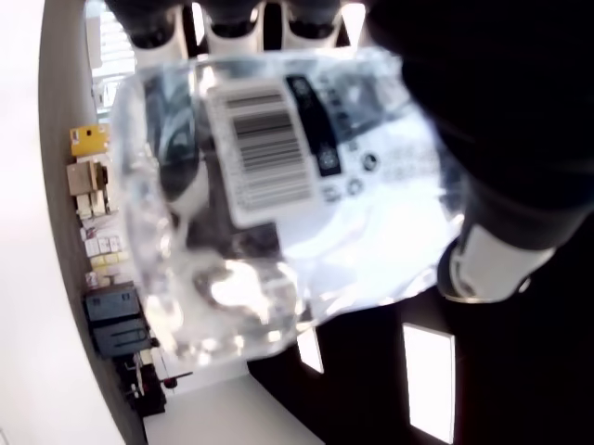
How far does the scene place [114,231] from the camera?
14.859ft

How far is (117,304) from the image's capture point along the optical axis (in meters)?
3.569

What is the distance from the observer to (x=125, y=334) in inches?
141.68

